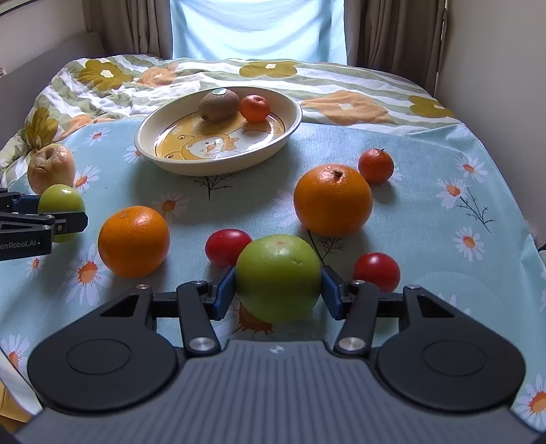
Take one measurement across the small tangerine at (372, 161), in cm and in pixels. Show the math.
True size ≈ 3.7 cm
Edge pixels: (364, 151), (388, 180)
Size in pixels = √((388 − 364)² + (180 − 151)²) = 38 px
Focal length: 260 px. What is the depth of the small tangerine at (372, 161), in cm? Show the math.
Distance = focal length × true size ÷ size in pixels = 260 × 3.7 ÷ 38 = 25.3 cm
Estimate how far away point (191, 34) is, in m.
1.323
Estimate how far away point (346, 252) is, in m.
0.191
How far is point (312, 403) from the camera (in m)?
0.038
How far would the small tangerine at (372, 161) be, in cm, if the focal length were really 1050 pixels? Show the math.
Distance = focal length × true size ÷ size in pixels = 1050 × 3.7 ÷ 38 = 102.2 cm
